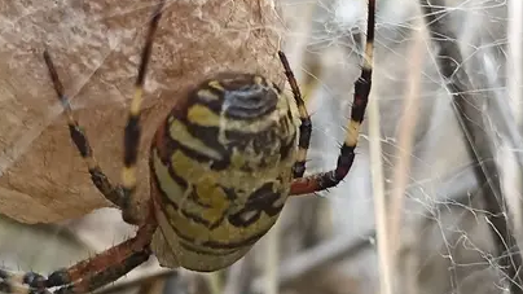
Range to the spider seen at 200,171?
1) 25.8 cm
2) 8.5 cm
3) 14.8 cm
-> 2
